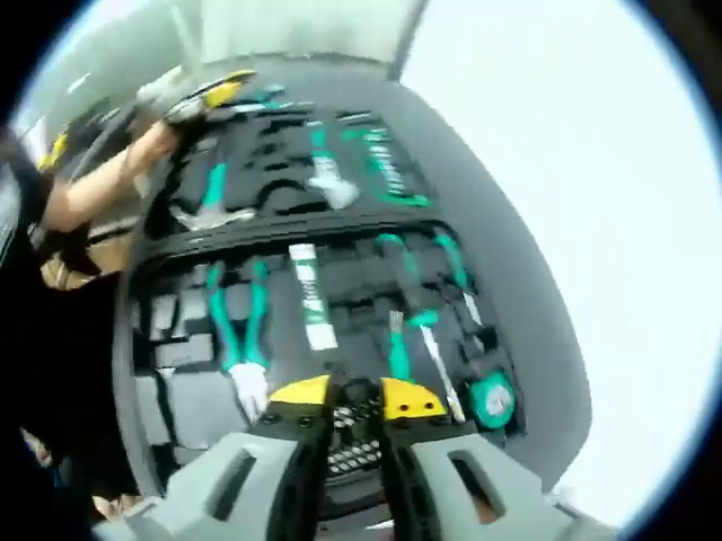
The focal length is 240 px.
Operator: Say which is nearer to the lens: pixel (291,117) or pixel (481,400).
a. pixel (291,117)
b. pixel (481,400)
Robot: b
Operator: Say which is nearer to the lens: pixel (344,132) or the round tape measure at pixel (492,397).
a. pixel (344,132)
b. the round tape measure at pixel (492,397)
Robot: b
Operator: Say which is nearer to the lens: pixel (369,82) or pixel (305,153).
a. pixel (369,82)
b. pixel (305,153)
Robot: b
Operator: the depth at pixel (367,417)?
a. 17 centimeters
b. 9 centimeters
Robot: a
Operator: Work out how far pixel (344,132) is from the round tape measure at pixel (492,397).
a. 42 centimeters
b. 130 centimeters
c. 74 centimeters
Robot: a
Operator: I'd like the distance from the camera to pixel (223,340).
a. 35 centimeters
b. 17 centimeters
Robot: b
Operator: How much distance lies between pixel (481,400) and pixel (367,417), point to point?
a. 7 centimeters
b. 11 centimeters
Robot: b
